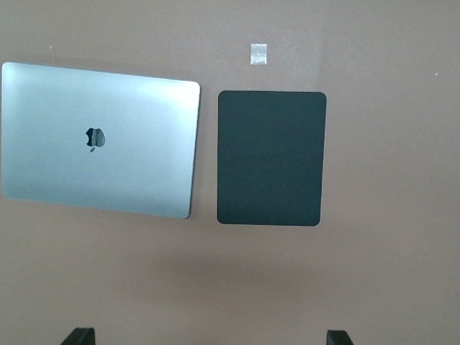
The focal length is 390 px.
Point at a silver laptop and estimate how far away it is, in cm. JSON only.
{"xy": [99, 140], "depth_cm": 60.0}
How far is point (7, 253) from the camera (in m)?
0.65
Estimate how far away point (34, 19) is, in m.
0.58
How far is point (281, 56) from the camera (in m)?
0.58
